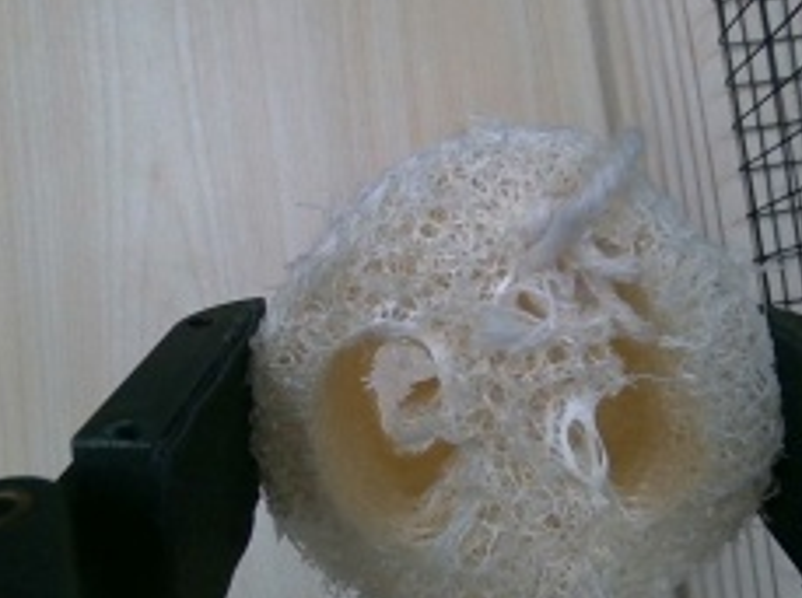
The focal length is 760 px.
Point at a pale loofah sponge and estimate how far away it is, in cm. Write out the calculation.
Position in the image: (516, 424)
Edge pixels: (316, 563), (695, 237)
Size in pixels = sqrt((695 - 316)^2 + (563 - 237)^2) = 500 px
Real size: about 5.0 cm
Distance from the camera = focal length * real size / size in pixels = 760 * 5.0 / 500 = 7.6 cm
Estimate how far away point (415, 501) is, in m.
0.077
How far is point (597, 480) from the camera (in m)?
0.072
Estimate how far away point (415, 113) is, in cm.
23.4
